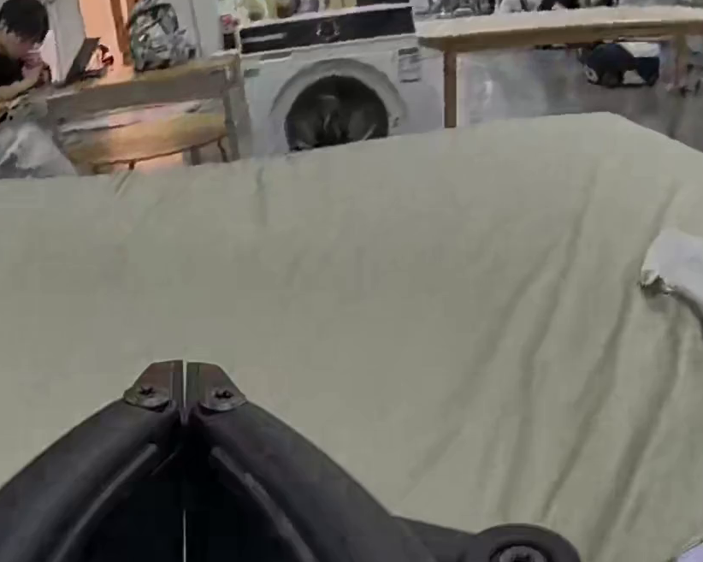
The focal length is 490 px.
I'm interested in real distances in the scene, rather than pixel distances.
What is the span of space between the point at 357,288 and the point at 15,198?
2.713 feet

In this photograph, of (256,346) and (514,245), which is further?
(514,245)

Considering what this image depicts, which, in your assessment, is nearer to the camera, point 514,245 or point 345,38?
point 514,245

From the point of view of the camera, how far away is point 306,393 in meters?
0.438

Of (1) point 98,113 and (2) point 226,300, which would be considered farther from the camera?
(1) point 98,113

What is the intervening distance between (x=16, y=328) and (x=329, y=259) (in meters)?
0.405

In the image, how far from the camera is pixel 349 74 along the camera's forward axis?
1.469m

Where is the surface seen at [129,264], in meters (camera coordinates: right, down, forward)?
(-0.309, -0.015, 0.638)

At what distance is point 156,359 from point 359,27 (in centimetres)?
128.2

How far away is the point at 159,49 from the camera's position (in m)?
1.524

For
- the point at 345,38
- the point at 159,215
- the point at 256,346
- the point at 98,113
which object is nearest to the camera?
the point at 256,346

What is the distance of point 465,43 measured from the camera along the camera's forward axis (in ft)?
4.829

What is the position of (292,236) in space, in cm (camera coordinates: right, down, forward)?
(-8.4, -6.4, 69.9)

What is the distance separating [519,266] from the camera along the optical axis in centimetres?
58.5

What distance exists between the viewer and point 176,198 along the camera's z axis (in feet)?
2.801

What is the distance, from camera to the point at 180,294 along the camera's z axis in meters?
0.575

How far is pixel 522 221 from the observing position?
2.233ft

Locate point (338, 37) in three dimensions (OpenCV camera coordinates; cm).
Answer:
(-0.9, -74.4, 139.5)

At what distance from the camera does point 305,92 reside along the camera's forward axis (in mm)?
1503

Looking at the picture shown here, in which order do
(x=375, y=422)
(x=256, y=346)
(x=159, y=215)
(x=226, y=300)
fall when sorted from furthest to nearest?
(x=159, y=215) > (x=226, y=300) > (x=256, y=346) > (x=375, y=422)

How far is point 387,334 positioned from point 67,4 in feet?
22.699

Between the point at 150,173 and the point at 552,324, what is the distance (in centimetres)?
87.6

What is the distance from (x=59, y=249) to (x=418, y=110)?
4.060ft
